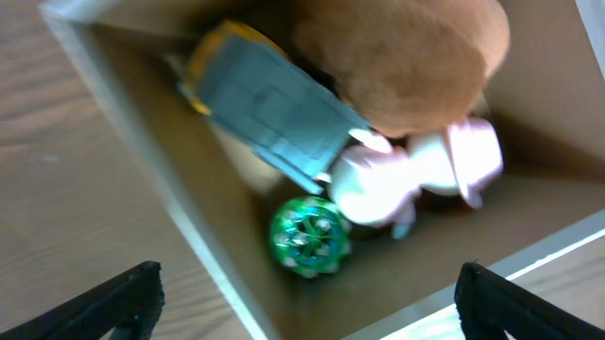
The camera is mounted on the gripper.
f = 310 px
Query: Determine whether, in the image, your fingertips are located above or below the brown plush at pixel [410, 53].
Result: below
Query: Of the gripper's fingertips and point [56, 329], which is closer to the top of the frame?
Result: the gripper's fingertips
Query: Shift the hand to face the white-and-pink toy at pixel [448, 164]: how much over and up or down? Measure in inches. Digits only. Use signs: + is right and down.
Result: [+3.2, +0.0]
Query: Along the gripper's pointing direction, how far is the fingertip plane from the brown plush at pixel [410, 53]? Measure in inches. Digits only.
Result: 2.6
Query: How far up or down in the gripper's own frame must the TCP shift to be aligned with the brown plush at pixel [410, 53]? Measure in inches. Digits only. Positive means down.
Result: -2.4
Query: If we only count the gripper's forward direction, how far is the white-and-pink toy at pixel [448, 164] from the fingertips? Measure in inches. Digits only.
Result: 3.3
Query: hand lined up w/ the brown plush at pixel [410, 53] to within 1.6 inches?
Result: no
